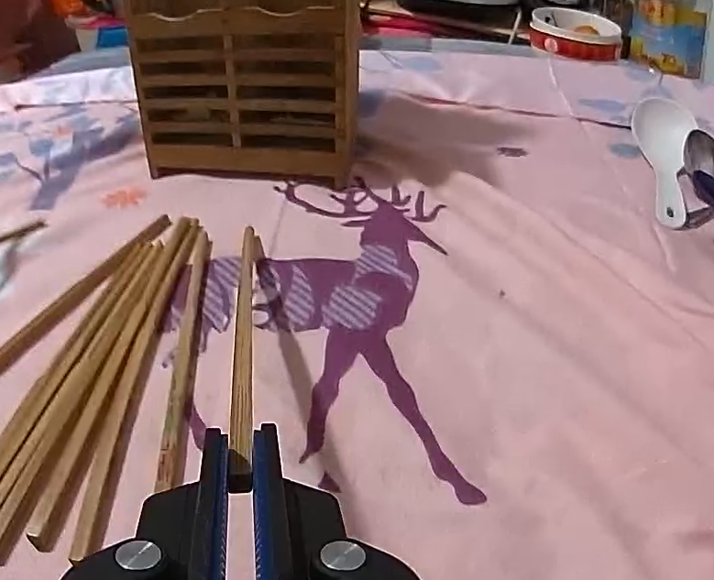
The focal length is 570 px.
The photo places the surface at column 280, row 365 at a depth of 0.230 metres.
The surface at column 432, row 308 appears at a camera distance of 0.259 metres.
In this image, the depth of the holder at pixel column 251, row 65 is roughly 0.330 metres.
The distance from the camera to the surface at column 413, row 511 is 0.176 metres.
Of the pair the surface at column 35, row 539 and the surface at column 357, row 347, the one farther out is the surface at column 357, row 347.
A string stretched from the holder at pixel column 251, row 65 to the surface at column 413, row 511 would measure 0.276 metres.
The z-distance from the camera to the surface at column 462, row 261 is 0.288 metres.
The direct distance between the surface at column 462, row 261 and the surface at column 571, row 542 works out to 0.158 metres.
